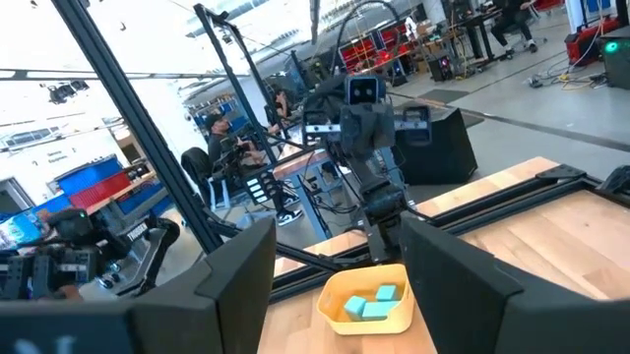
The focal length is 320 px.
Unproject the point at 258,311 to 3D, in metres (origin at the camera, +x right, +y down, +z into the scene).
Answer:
(-0.014, 0.035, 0.082)

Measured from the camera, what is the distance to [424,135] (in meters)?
0.481

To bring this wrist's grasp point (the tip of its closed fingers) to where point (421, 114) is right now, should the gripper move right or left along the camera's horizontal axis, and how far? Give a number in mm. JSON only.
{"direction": "right", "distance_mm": 153}

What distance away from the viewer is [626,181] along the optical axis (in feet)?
1.739

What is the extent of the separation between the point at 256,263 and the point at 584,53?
4772 millimetres

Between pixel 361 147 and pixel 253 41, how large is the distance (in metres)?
4.742

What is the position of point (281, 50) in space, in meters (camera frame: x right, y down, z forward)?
(-0.495, -1.869, 4.816)

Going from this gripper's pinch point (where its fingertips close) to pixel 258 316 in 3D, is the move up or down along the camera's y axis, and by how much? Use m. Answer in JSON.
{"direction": "down", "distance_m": 0.018}

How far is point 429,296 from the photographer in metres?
0.086

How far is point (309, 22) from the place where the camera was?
4.796 meters

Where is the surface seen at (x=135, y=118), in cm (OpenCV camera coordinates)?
(-33.2, -10.4, 59.0)

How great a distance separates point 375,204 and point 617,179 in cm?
40.6

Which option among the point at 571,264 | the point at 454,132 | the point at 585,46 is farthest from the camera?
the point at 585,46

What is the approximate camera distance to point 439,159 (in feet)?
8.036

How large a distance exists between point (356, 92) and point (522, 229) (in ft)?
1.272

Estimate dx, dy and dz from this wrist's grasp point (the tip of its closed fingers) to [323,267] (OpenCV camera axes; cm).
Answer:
(1.0, 17.9, 56.2)

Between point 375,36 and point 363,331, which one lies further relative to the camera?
point 375,36

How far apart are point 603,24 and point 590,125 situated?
1748 millimetres

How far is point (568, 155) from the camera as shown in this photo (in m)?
2.230

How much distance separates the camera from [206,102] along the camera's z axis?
4821 millimetres

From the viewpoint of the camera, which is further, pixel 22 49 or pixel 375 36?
pixel 375 36

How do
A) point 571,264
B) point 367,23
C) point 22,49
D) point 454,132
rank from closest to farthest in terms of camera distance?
point 571,264 < point 454,132 < point 22,49 < point 367,23

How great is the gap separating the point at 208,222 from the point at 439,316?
2.022 feet

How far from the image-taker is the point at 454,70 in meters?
5.463

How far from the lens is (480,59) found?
5.382 meters

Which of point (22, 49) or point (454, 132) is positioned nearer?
point (454, 132)

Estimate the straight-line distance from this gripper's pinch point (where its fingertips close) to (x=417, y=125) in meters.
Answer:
0.411
